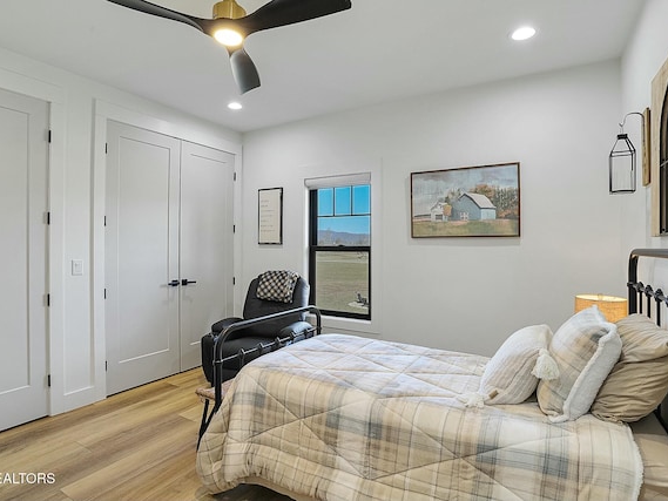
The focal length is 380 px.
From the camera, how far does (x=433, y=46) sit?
105 inches

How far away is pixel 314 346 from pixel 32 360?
223cm

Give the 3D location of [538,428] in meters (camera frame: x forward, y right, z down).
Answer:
(1.39, 0.73, 0.64)

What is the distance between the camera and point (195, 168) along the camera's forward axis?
162 inches

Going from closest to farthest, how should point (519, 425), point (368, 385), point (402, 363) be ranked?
1. point (519, 425)
2. point (368, 385)
3. point (402, 363)

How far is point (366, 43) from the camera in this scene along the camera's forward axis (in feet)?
8.64

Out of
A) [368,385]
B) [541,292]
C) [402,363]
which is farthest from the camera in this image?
[541,292]

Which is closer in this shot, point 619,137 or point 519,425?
point 519,425

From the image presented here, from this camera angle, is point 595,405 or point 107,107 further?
point 107,107

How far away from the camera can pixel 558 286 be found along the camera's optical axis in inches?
120

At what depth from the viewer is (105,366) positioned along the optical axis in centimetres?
331

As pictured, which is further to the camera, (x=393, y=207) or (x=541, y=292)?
(x=393, y=207)

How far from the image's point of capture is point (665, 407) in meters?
1.65

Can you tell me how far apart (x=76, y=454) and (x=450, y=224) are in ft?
10.6

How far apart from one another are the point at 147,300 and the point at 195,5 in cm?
261

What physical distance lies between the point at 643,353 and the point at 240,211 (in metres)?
4.08

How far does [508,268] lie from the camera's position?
3.20m

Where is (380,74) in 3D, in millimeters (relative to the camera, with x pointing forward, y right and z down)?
(3110, 377, -1421)

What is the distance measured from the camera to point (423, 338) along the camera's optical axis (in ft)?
11.6

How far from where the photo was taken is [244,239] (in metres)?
4.66

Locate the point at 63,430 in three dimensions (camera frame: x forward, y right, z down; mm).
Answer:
(2734, -1950, 1296)

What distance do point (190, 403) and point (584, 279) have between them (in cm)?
331

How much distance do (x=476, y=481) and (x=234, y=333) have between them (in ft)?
9.10
